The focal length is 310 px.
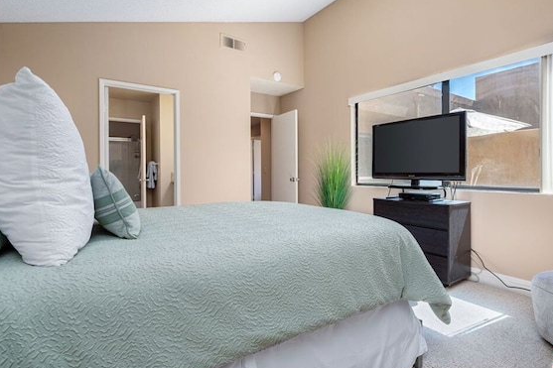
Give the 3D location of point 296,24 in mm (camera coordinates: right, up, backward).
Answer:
(330, 2617, -4990)

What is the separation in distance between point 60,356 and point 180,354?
28 cm

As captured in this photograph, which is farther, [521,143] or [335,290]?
[521,143]

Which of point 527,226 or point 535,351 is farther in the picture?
point 527,226

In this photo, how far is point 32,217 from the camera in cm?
88

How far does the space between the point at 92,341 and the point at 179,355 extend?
22 centimetres

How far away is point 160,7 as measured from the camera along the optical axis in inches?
136

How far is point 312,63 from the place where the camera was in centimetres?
488

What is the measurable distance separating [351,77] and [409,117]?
39.5 inches

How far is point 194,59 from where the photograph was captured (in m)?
4.14

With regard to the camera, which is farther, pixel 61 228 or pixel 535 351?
pixel 535 351

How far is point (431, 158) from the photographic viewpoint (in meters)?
2.94

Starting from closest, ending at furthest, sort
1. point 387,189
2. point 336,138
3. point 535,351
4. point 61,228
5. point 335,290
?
1. point 61,228
2. point 335,290
3. point 535,351
4. point 387,189
5. point 336,138

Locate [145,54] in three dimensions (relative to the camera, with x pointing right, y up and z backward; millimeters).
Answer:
(-1606, 1602, -3797)

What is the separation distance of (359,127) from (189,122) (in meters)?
2.30

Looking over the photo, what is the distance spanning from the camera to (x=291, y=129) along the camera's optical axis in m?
4.95

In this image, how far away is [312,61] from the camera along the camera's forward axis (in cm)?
487

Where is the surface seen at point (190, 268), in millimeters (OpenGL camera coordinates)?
(-254, -249, -932)

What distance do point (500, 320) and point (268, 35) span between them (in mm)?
4450

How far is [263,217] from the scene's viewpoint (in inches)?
65.6

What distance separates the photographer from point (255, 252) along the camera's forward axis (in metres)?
1.07

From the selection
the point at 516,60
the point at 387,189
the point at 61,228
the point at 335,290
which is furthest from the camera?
the point at 387,189

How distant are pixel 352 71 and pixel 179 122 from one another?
7.94ft
